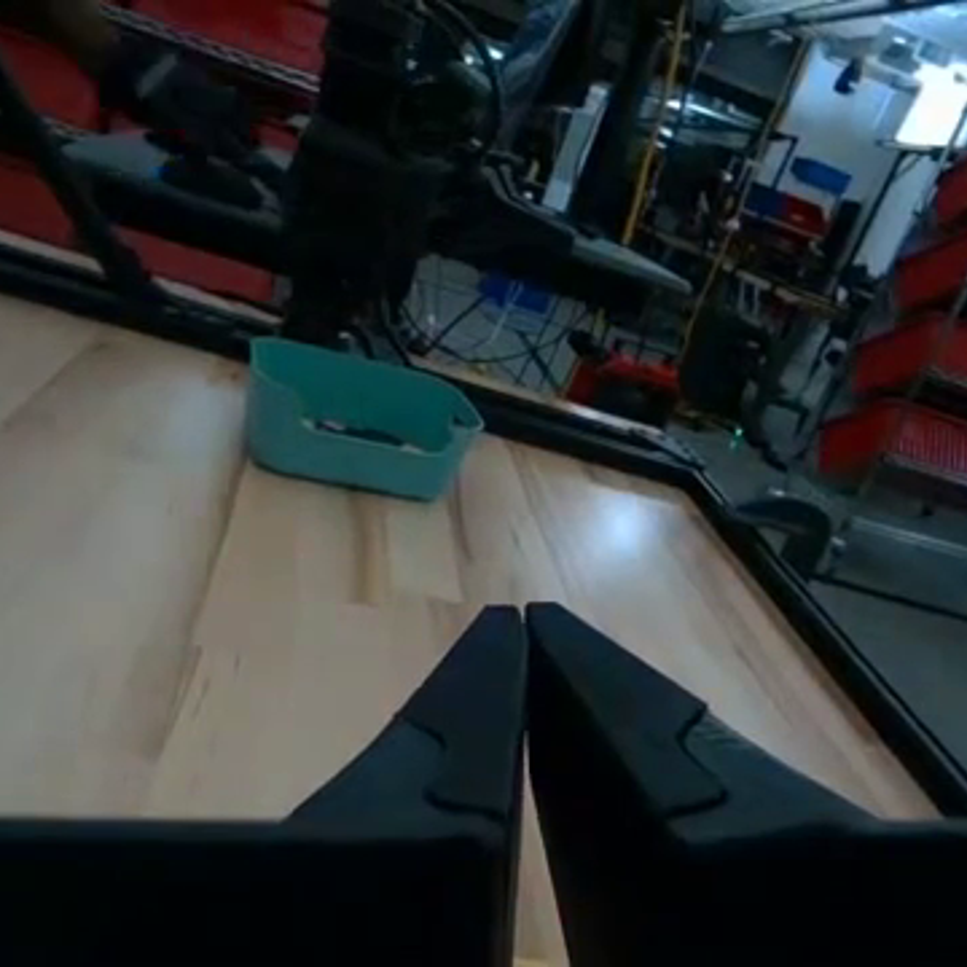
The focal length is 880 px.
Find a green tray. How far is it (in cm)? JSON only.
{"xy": [358, 415], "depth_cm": 64.4}
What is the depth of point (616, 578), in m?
0.580
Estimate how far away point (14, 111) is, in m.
0.642
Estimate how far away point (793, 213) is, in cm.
442.4
